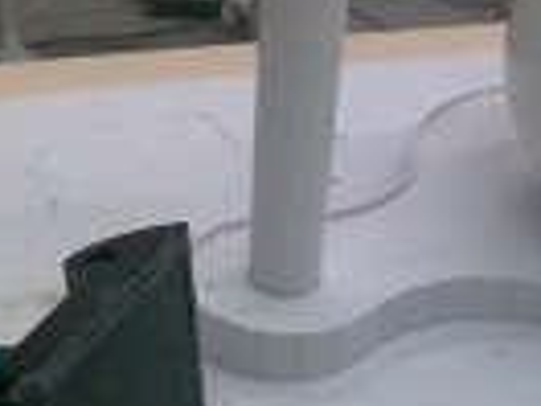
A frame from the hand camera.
### What is the distance between the camera and the spot at pixel column 161, row 309?
I'd estimate 3.7 in.

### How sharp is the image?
Blurry and low-resolution

### Is the spot at pixel column 174, row 297 farther from the camera than the spot at pixel column 313, row 215, or is it the other way around?
The spot at pixel column 313, row 215 is the farther one.

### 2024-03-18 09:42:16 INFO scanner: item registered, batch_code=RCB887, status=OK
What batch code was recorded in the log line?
RCB887

### Where along the depth axis is the white post at column 301, row 26, counting from the camera?
That's 8.1 in.

### Are the camera and the spot at pixel column 223, row 92 less than 20 in apart?
yep

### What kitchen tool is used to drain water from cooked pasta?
A colander

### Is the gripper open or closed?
Can't tell; only one dark finger is clearly visible

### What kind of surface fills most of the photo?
It is a flat, white surface with a pale tan edge along the back.

